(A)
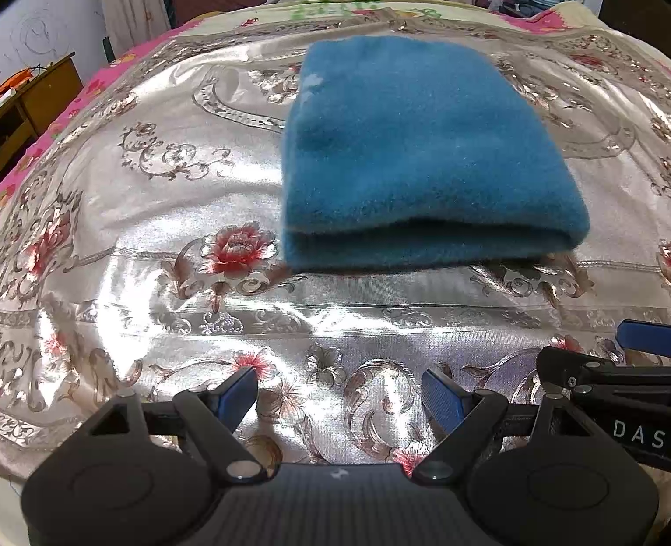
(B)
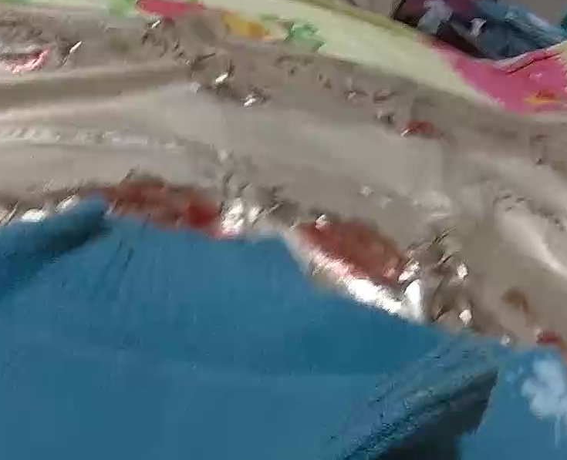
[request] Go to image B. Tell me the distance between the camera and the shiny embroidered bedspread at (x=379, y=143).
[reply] approximately 54.0cm
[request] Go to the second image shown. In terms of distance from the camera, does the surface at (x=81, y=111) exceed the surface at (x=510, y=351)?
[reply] yes
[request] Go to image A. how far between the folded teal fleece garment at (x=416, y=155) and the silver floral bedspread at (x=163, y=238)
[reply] approximately 19.1cm
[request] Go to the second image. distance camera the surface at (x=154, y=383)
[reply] approximately 21.5cm
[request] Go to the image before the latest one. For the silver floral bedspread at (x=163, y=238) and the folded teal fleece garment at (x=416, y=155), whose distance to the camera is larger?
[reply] the silver floral bedspread
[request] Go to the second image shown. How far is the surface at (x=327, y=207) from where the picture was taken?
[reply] approximately 40.3cm
